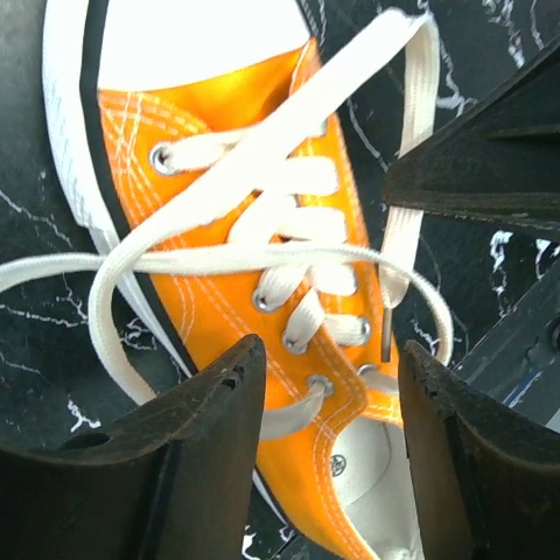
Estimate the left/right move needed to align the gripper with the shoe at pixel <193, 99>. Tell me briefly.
Something like 3.6 cm left.

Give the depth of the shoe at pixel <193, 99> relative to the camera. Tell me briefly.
Around 13.3 cm.

